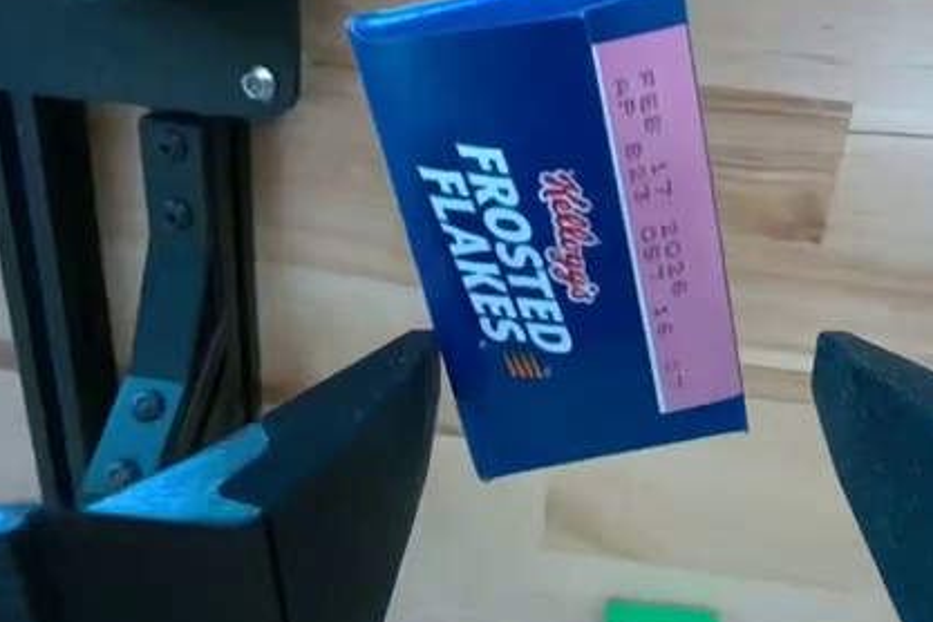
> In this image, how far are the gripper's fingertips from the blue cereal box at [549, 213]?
about 1.3 in
